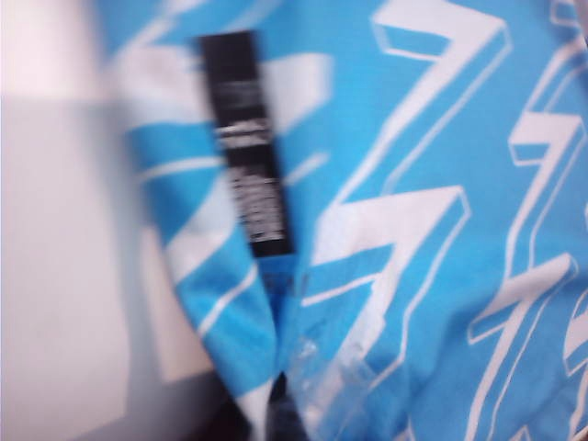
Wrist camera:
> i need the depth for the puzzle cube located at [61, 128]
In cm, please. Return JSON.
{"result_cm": null}
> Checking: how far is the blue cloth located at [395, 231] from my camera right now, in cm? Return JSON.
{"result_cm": 13.8}
